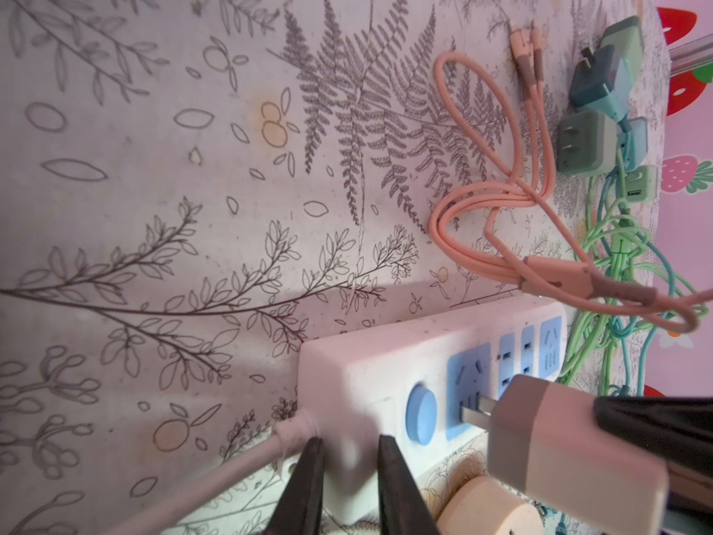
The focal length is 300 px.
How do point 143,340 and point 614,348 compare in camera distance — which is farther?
point 614,348

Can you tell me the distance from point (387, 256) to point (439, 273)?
0.131 feet

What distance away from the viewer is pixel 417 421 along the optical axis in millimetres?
102

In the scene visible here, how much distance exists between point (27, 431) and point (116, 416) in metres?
0.017

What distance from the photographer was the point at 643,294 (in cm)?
10.3

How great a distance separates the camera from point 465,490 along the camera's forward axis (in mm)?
176

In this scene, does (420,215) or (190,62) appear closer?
(190,62)

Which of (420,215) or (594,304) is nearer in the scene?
(594,304)

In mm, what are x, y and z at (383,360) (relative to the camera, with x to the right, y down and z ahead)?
(9, 28, 96)

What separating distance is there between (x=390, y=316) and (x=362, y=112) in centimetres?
8.3

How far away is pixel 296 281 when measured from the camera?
10.9 cm

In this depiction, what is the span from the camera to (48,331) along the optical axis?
6.9cm

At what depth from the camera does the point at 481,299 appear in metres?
0.188

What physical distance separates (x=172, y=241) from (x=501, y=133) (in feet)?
0.651

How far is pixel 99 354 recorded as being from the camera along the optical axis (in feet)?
0.246

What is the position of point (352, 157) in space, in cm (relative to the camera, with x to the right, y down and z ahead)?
(-0.2, -4.2, 12.4)

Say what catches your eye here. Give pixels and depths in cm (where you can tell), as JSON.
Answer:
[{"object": "plug", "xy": [562, 445], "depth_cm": 9.2}, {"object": "pink cable", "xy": [492, 208]}, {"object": "blue button", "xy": [420, 415], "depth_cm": 10.3}]

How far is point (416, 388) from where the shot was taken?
0.345 ft
